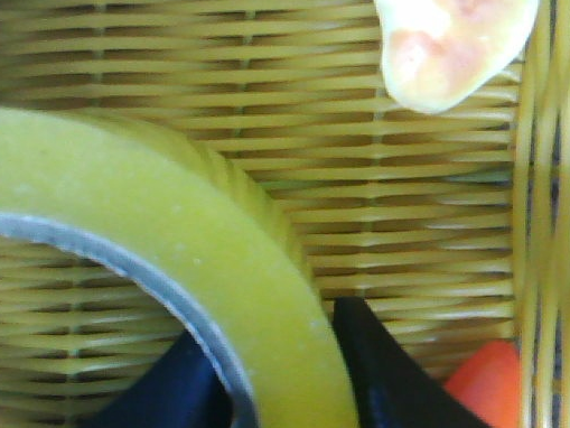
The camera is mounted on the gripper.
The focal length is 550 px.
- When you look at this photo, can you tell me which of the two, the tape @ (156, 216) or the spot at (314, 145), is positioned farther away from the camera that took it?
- the spot at (314, 145)
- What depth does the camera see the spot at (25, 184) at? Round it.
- approx. 7 cm
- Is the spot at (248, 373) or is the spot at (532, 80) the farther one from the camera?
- the spot at (532, 80)
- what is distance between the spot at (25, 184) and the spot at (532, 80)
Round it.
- approx. 11 cm
